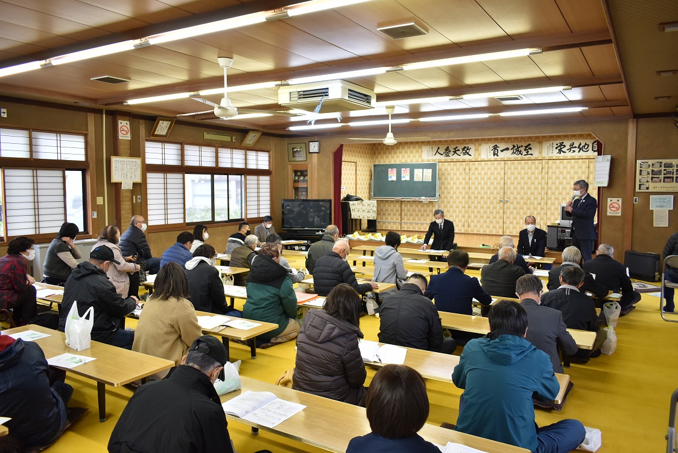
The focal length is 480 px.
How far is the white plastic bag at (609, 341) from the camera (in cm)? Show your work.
Edge pixels: (612, 327), (606, 355)
True span ~ 32.1 cm
Apparent span = sqrt((612 - 606)**2 + (355 - 327)**2) = 29 px
Depth = focal length * true span / apparent span = 480 * 32.1 / 29 = 531.3 cm
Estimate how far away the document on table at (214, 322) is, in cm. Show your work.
Edge pixels: (198, 322), (230, 320)
True span ~ 31.3 cm
Apparent span = sqrt((230 - 198)**2 + (322 - 320)**2) = 32 px
Depth = focal length * true span / apparent span = 480 * 31.3 / 32 = 469.5 cm
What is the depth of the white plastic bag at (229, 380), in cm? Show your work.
Edge pixels: (227, 361), (227, 393)
True span ~ 20.0 cm
Apparent span = 393 - 361 = 32 px
Depth = focal length * true span / apparent span = 480 * 20.0 / 32 = 300.0 cm
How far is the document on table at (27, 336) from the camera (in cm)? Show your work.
Edge pixels: (8, 335), (50, 335)
True span ~ 35.8 cm
Apparent span = 50 - 8 = 42 px
Depth = focal length * true span / apparent span = 480 * 35.8 / 42 = 409.1 cm
